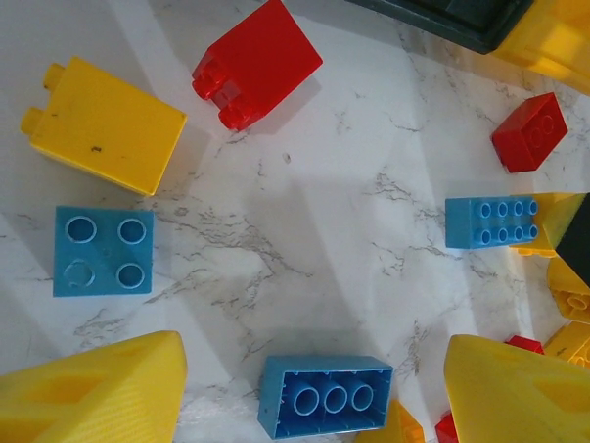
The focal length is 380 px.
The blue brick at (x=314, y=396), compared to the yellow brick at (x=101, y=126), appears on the right side in the image.
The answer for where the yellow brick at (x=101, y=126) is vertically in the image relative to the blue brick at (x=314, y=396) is up.
